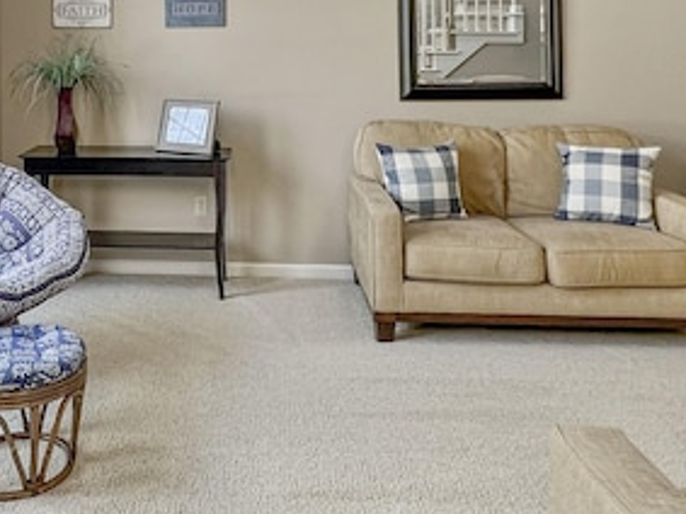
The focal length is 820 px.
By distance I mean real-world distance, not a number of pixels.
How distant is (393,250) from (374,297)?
0.76 ft

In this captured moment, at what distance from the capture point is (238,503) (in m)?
2.42

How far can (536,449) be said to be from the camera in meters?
2.93

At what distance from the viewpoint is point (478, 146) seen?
454 cm

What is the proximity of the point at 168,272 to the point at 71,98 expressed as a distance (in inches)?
45.9

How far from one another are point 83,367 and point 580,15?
11.7ft

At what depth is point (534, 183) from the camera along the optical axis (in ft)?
14.9

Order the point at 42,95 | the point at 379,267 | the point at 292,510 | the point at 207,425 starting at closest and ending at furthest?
the point at 292,510 → the point at 207,425 → the point at 379,267 → the point at 42,95

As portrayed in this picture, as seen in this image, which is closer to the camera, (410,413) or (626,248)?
(410,413)

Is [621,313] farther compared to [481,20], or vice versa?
[481,20]

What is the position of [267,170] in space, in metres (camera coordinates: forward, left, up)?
(4.77, 0.44, 0.50)

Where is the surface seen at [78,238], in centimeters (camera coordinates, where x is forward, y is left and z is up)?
(284, 94, 6)

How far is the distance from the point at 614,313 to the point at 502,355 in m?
0.53

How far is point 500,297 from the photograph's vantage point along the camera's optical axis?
3.87 m

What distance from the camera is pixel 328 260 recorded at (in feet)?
16.1

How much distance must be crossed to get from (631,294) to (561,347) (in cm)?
38

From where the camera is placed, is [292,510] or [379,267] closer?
[292,510]

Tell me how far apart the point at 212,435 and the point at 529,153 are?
251cm

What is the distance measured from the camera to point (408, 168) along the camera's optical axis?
4.22 meters

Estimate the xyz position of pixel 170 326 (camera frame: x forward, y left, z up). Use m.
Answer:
(3.89, 0.82, -0.32)

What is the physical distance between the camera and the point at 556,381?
11.7 feet

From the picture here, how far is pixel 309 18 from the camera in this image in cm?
461

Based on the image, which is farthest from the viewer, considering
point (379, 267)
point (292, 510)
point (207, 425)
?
point (379, 267)
